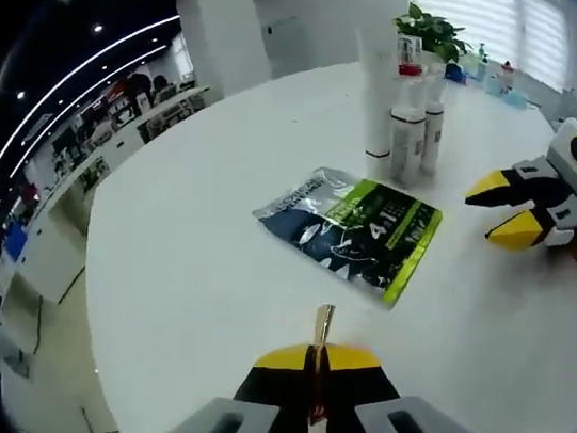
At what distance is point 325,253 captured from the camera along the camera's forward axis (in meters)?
0.18

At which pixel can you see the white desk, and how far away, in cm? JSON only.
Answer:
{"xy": [196, 247], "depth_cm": 22.1}

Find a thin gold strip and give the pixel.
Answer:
[324,325]

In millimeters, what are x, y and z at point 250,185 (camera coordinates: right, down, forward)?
(-48, -39, 277)

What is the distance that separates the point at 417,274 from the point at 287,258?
4.14 inches

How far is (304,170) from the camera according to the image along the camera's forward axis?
27.4 cm

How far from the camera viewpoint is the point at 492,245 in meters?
0.14

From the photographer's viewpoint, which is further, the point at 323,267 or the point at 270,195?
the point at 270,195

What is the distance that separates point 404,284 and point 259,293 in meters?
0.11

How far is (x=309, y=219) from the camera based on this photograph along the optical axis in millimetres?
206

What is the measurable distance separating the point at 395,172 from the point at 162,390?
0.29 metres

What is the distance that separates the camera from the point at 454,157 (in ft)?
0.79

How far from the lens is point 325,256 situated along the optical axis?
0.570ft

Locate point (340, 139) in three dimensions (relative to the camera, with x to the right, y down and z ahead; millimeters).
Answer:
(75, -117, 319)

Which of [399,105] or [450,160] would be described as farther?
[450,160]

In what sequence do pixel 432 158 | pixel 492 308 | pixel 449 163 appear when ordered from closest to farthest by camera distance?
pixel 492 308 → pixel 432 158 → pixel 449 163

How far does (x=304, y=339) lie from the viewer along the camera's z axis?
0.13m

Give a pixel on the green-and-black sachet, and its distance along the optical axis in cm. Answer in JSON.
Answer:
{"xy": [353, 229], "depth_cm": 18.6}

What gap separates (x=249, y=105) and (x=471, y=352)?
0.70 metres

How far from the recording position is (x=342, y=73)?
787mm
